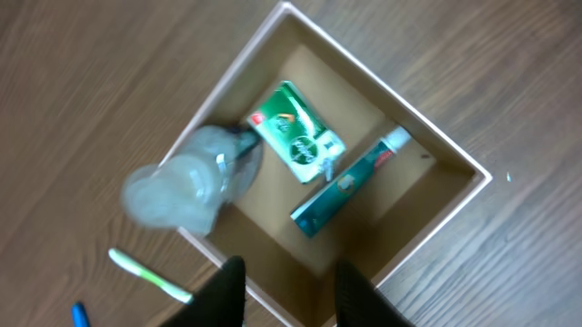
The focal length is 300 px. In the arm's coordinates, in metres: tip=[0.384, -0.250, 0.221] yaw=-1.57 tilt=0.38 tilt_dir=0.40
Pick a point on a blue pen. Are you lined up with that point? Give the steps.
Blue pen: at (77, 309)
Going straight down, the gripper lands at: (323, 175)
Offset right in the image ~ -0.316 m
Offset up in the image ~ -0.187 m
Image right, in the arm's axes = (cos(yaw), sin(yaw)) = (cos(-1.57), sin(-1.57)) = (0.001, -1.000)
Image up, in the arm's axes = (-sin(yaw), cos(yaw)) = (1.000, 0.001)
Move = offset right * image right + offset up * image up = -0.316 * (0.001, -1.000) + (-0.187) * (1.000, 0.001) = (-0.187, 0.316) m
New position = tip + move = (0.384, -0.250) + (-0.187, 0.316) = (0.197, 0.066) m
Distance to move = sqrt((-0.187)**2 + 0.316**2) = 0.367 m
Lined up (within 0.02 m)? 0.367 >= 0.02, so no
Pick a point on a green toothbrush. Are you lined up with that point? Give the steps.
Green toothbrush: at (125, 262)
Going straight down, the gripper lands at: (323, 175)
Offset right in the image ~ -0.239 m
Offset up in the image ~ -0.116 m
Image right, in the arm's axes = (cos(yaw), sin(yaw)) = (cos(-1.57), sin(-1.57)) = (0.001, -1.000)
Image up, in the arm's axes = (-sin(yaw), cos(yaw)) = (1.000, 0.001)
Move = offset right * image right + offset up * image up = -0.239 * (0.001, -1.000) + (-0.116) * (1.000, 0.001) = (-0.116, 0.239) m
New position = tip + move = (0.384, -0.250) + (-0.116, 0.239) = (0.268, -0.011) m
Distance to move = sqrt((-0.116)**2 + 0.239**2) = 0.266 m
Lined up (within 0.02 m)? 0.266 >= 0.02, so no
